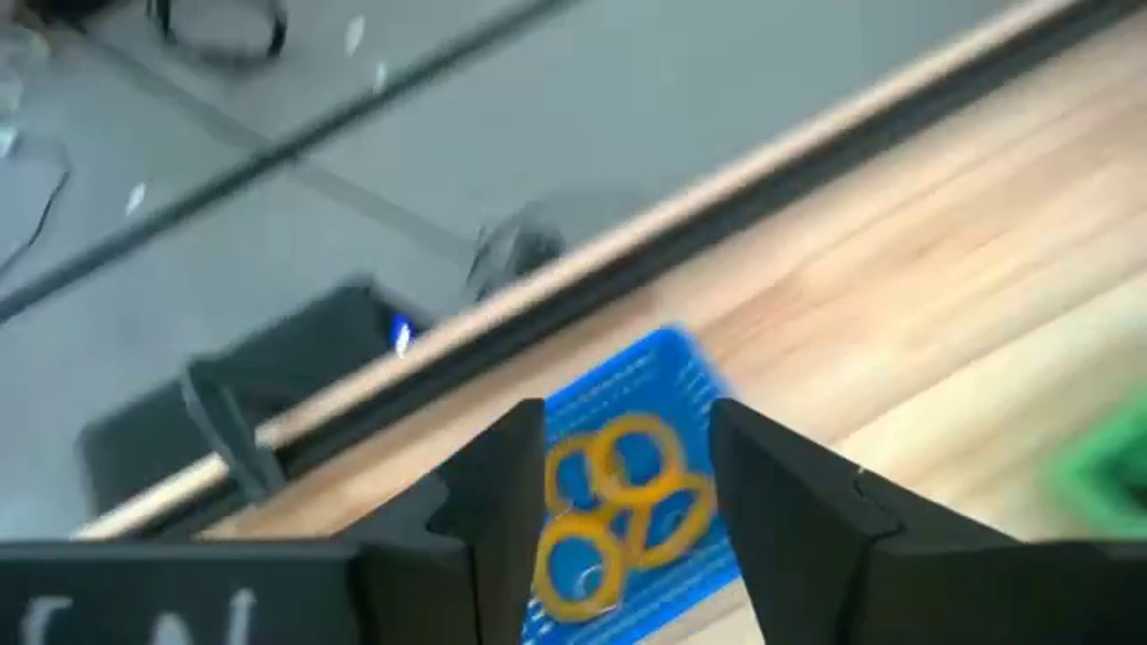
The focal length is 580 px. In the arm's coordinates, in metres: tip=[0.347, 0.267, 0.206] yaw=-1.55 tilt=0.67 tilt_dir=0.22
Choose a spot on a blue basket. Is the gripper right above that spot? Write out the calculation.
Blue basket: pixel (655, 378)
Where the gripper would land: (660, 480)
Error right in the image ≈ -0.001 m
Error up in the image ≈ 0.050 m
Image right, in the arm's axes = (cos(yaw), sin(yaw)) = (cos(-1.55), sin(-1.55)) = (0.021, -1.000)
Image up, in the arm's axes = (-sin(yaw), cos(yaw)) = (1.000, 0.021)
Move = error right × image right + error up × image up = -0.001 × (0.021, -1.000) + 0.050 × (1.000, 0.021) = (0.050, 0.002) m
Goal = tip + move = (0.347, 0.267) + (0.050, 0.002) = (0.397, 0.269) m
Length of the move = √(0.050² + 0.002²) = 0.050 m
Lined up (within 0.02 m)? 0.050 ≥ 0.02, so no
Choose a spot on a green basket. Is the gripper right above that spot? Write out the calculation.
Green basket: pixel (1101, 464)
Where the gripper would land: (660, 480)
Error right in the image ≈ 0.206 m
Error up in the image ≈ 0.006 m
Image right, in the arm's axes = (cos(yaw), sin(yaw)) = (cos(-1.55), sin(-1.55)) = (0.021, -1.000)
Image up, in the arm's axes = (-sin(yaw), cos(yaw)) = (1.000, 0.021)
Move = error right × image right + error up × image up = 0.206 × (0.021, -1.000) + 0.006 × (1.000, 0.021) = (0.010, -0.206) m
Goal = tip + move = (0.347, 0.267) + (0.010, -0.206) = (0.357, 0.061) m
Length of the move = √(0.010² + (-0.206)²) = 0.206 m
Lined up (within 0.02 m)? 0.206 ≥ 0.02, so no
